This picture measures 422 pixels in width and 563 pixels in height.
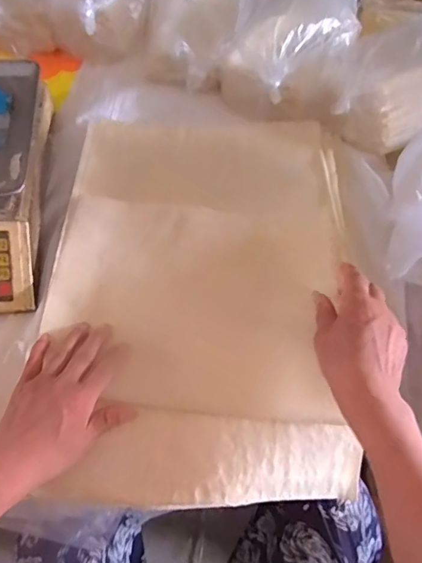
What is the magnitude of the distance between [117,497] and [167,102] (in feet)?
1.69

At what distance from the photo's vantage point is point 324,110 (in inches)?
24.49

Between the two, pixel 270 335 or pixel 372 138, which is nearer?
pixel 270 335

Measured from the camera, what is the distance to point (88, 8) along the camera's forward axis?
638 millimetres

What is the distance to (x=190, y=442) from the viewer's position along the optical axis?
0.43 meters

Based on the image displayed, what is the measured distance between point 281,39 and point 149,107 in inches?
7.93

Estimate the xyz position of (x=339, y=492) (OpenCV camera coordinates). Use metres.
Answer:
(0.121, 0.199, 0.451)

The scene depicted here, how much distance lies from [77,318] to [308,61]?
1.461 ft

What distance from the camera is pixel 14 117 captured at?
52.0 centimetres

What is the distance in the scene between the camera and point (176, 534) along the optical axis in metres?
0.85

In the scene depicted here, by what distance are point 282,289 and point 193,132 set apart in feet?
0.89

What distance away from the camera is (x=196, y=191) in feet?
1.82

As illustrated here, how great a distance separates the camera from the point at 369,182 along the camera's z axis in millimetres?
583

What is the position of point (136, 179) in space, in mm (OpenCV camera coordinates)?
(-93, -128, 558)

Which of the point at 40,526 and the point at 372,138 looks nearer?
the point at 40,526

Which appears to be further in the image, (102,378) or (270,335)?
(270,335)

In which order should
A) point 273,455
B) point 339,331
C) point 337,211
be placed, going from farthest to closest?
point 337,211, point 273,455, point 339,331

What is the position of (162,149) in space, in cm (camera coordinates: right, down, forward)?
(-6.6, -17.7, 59.7)

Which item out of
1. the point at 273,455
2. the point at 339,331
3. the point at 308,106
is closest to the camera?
the point at 339,331

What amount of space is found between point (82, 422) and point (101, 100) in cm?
46.8

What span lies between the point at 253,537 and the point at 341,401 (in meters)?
0.24

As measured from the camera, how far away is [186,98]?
657 millimetres

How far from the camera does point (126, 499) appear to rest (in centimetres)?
40.4
